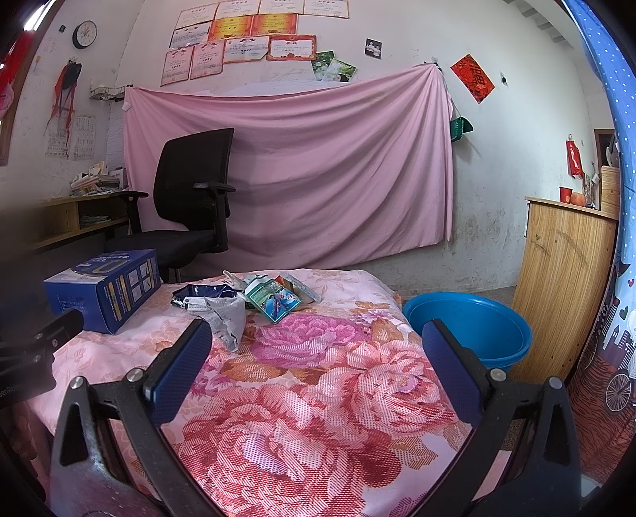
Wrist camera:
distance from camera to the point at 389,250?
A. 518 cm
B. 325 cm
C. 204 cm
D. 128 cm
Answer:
D
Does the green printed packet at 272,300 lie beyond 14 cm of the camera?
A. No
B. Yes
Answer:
B
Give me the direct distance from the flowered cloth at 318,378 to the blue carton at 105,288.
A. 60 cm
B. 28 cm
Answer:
B
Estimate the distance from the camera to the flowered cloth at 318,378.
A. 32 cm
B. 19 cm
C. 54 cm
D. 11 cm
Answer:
B
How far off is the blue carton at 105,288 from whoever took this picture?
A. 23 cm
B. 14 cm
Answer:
A
